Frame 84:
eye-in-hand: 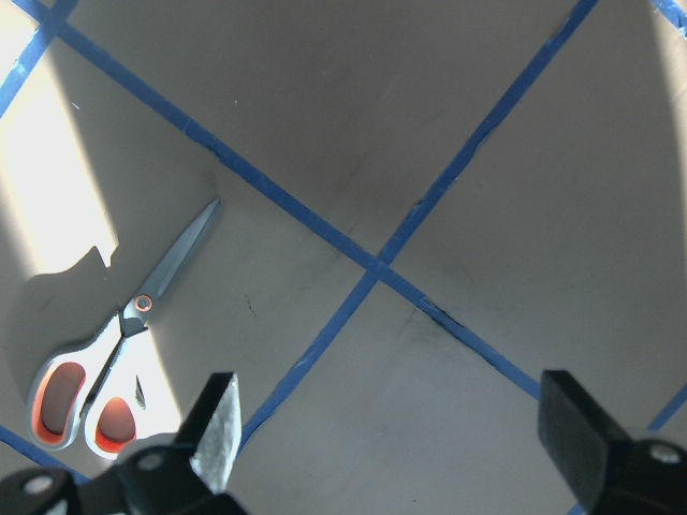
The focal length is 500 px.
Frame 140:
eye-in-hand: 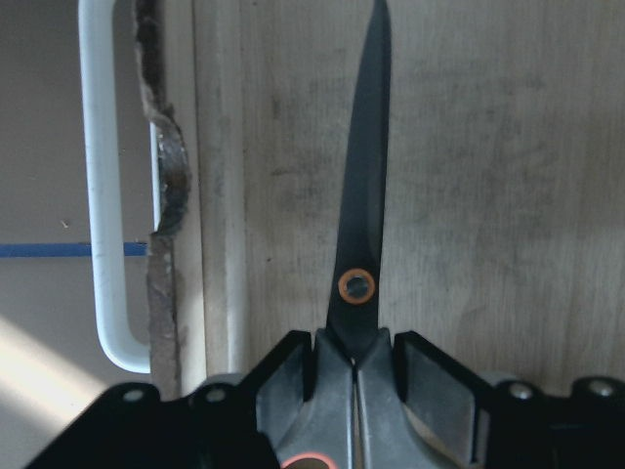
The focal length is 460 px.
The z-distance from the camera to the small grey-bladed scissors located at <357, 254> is 5.6 inches.
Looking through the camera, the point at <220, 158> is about 7.2 inches away.
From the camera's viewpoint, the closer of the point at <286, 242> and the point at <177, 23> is the point at <177, 23>.
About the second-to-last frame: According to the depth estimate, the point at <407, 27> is 11.9 inches from the camera.
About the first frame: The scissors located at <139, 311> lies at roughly 12.4 inches from the camera.
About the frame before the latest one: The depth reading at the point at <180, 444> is 4.3 inches.
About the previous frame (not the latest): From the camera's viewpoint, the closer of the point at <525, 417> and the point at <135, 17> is the point at <135, 17>.
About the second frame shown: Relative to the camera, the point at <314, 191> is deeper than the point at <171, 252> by 2.4 inches.
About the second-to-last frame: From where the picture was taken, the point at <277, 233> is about 12.6 inches away.
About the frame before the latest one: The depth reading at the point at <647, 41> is 12.4 inches.
